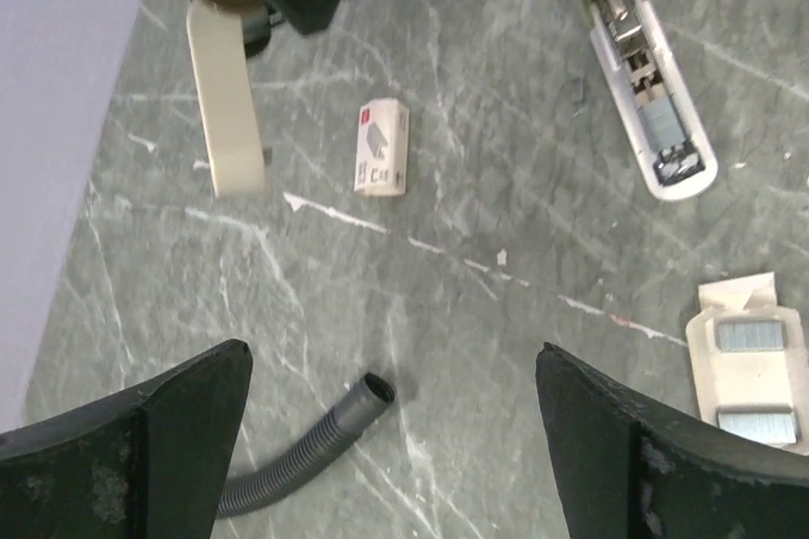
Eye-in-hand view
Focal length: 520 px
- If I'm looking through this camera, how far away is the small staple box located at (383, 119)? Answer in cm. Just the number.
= 30.9
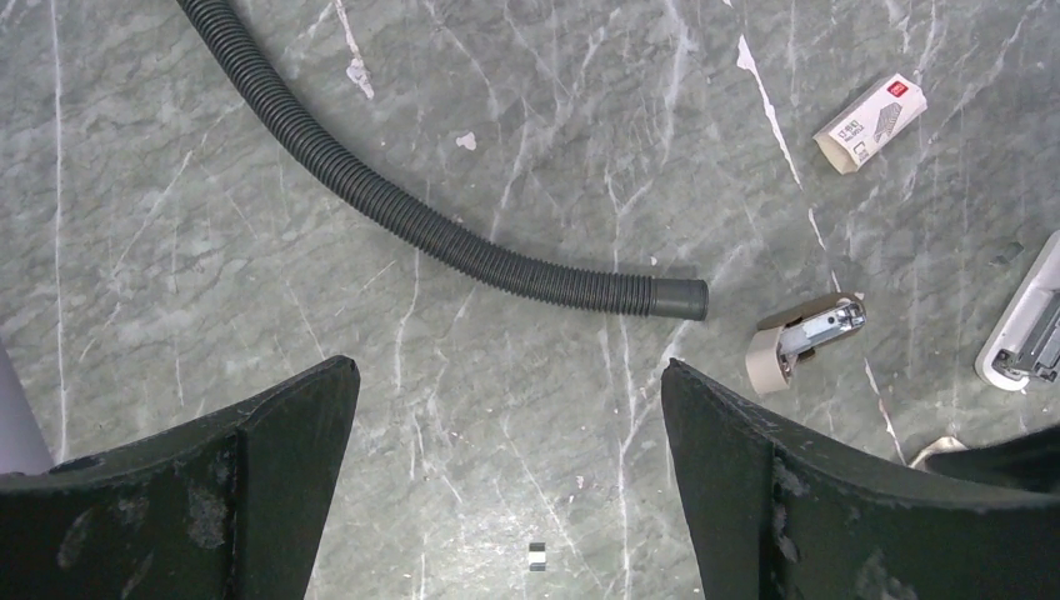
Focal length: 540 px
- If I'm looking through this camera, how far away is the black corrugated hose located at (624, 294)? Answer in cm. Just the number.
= 31.1
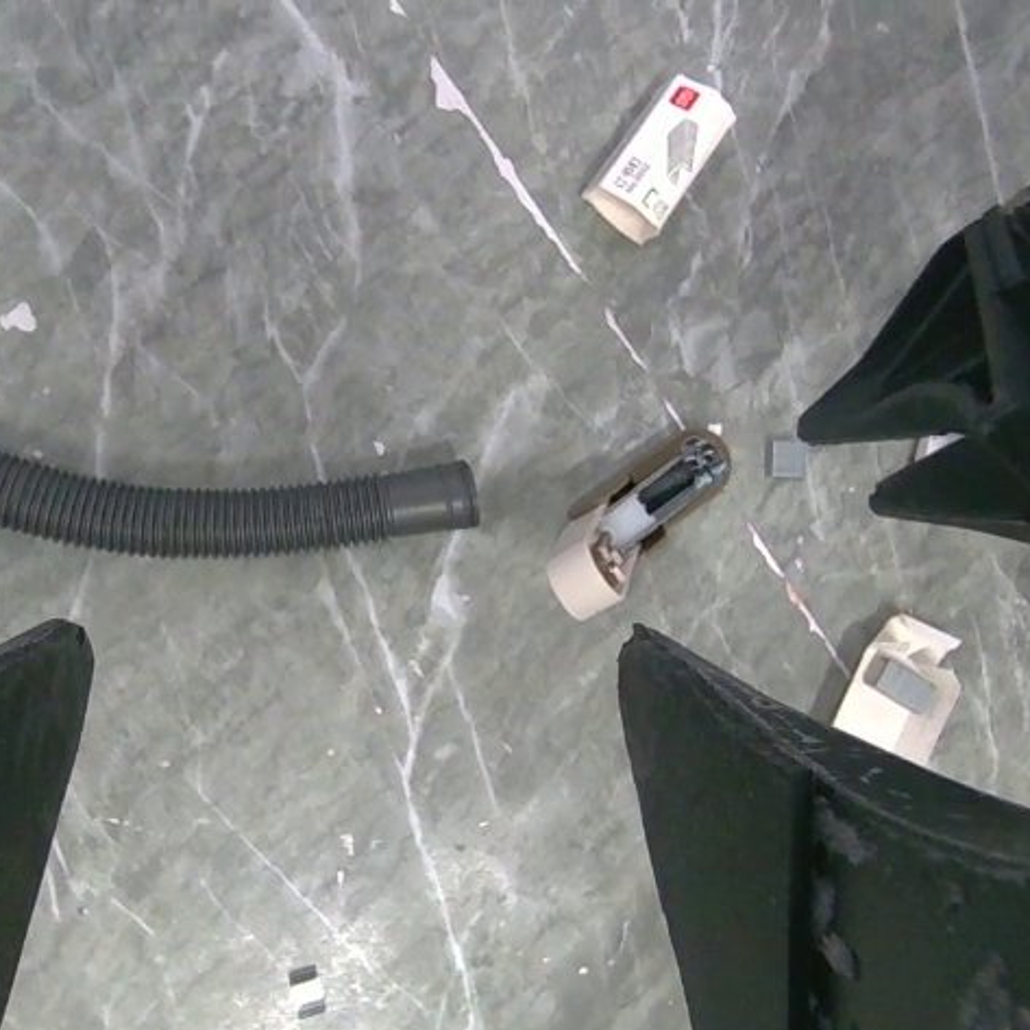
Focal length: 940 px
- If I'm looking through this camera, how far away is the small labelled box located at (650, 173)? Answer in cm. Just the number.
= 33.7
